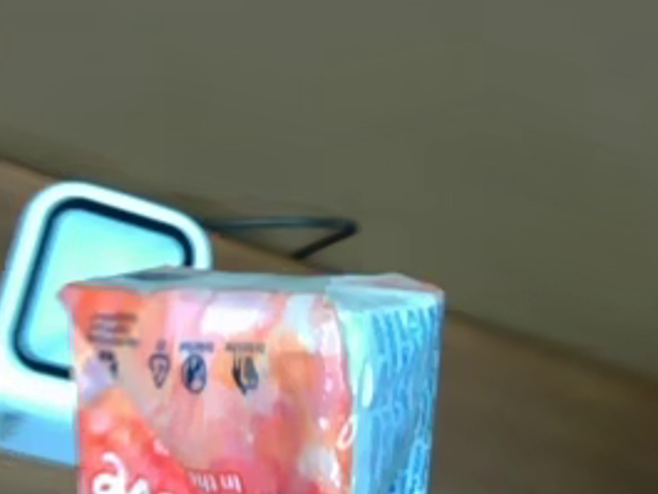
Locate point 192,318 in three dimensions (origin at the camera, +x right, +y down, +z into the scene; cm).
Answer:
(-1.6, 0.8, 9.2)

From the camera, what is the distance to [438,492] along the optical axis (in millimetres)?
477

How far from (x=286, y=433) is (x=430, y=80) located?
11.95 inches

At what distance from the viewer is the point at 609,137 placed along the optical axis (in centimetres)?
38.2

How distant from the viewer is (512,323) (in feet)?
1.805

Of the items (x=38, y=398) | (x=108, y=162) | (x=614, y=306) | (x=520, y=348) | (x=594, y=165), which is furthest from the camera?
(x=520, y=348)

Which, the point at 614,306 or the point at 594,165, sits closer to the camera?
the point at 594,165

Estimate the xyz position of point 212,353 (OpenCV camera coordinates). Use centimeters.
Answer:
(-1.3, 1.2, 9.1)

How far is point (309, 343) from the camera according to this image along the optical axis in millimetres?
85

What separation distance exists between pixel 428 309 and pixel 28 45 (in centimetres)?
35.1

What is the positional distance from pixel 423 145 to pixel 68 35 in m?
0.179

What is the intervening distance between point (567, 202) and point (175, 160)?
0.708 feet

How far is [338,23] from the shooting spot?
353mm

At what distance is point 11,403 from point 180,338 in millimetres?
300

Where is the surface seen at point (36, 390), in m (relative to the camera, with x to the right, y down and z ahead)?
(-0.133, 0.066, 0.359)

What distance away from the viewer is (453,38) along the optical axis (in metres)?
0.350

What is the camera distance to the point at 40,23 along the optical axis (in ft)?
1.265

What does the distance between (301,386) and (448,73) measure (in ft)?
0.986

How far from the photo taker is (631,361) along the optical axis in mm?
565

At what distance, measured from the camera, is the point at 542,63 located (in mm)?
351

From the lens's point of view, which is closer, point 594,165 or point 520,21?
point 520,21

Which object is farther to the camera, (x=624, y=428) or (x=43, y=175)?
(x=624, y=428)

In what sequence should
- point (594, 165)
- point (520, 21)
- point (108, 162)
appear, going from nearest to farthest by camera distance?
1. point (520, 21)
2. point (594, 165)
3. point (108, 162)
